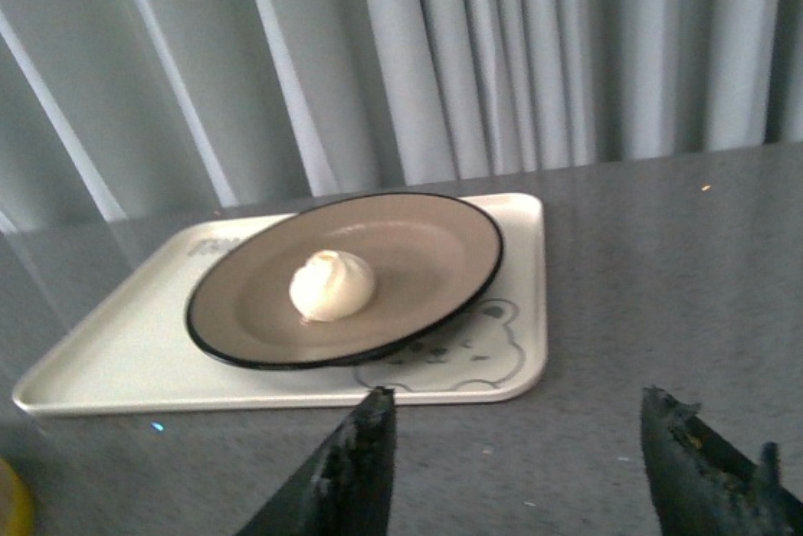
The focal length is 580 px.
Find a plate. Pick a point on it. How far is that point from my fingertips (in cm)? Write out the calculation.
Where the fingertips would meet: at (506, 403), depth ≈ 10.0 cm
Plate: at (429, 247), depth ≈ 46.0 cm
Ahead = object depth - fingertip depth = 46.0 - 10.0 = 36.0 cm
Right of the fingertips ≈ -3.3 cm
Down from the fingertips ≈ -4.5 cm
Distance = sqrt(ahead^2 + right^2 + down^2) = sqrt(36.0^2 + (-3.3)^2 + (-4.5)^2) = 36.4 cm
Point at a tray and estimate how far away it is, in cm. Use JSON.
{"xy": [130, 360], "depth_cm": 43.4}
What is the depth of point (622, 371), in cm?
35.0
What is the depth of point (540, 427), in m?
0.320
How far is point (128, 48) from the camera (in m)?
0.621
